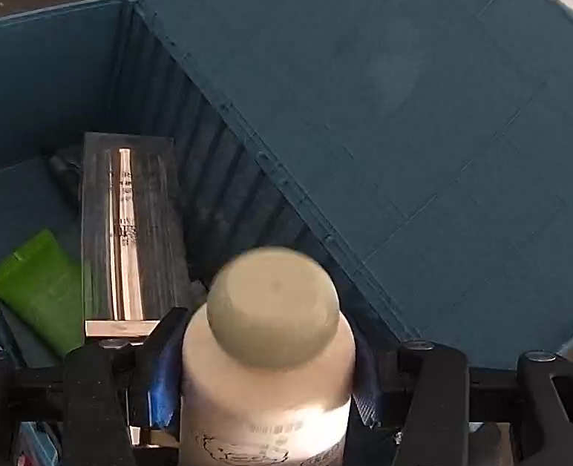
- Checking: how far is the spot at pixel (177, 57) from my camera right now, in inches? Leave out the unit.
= 8.0
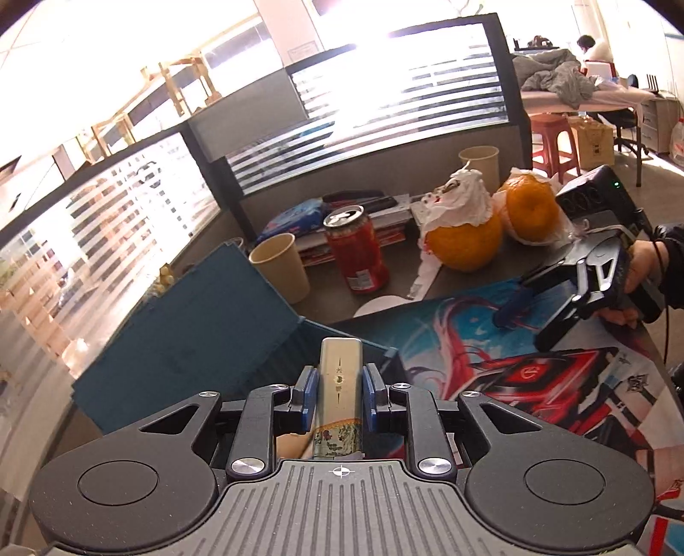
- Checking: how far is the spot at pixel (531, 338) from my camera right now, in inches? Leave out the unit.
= 11.6
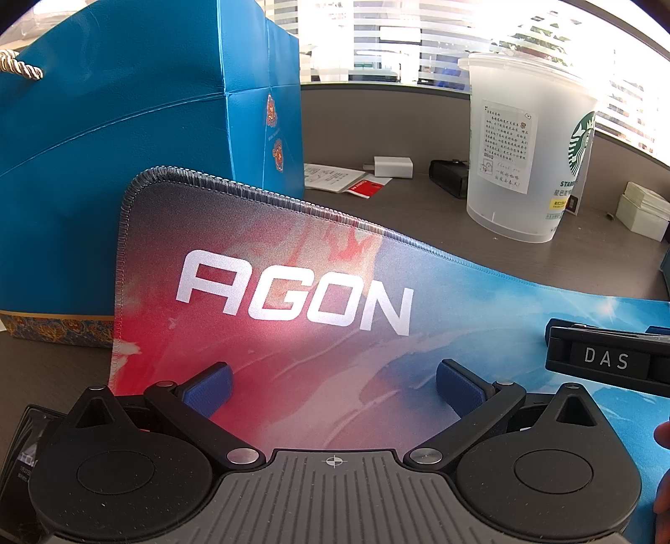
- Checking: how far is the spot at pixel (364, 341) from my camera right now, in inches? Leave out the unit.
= 6.7
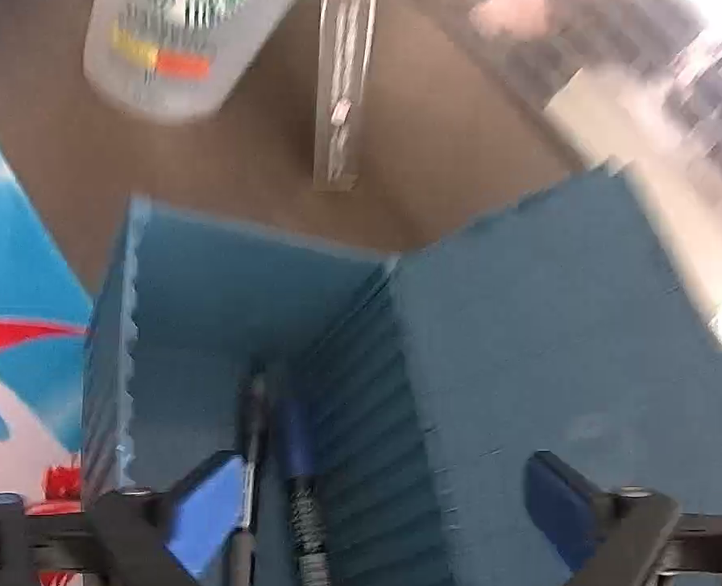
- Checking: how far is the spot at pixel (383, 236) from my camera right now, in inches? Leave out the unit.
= 16.4
